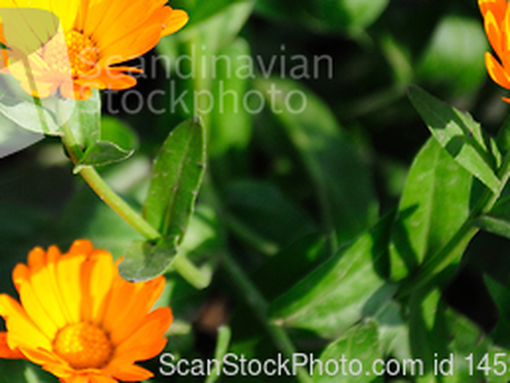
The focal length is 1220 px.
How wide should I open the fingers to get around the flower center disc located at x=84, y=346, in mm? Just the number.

13

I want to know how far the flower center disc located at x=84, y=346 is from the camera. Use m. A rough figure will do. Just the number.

0.28

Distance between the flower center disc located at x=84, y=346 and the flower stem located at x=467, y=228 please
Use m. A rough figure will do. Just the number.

0.09

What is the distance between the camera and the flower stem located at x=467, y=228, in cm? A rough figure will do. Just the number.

28

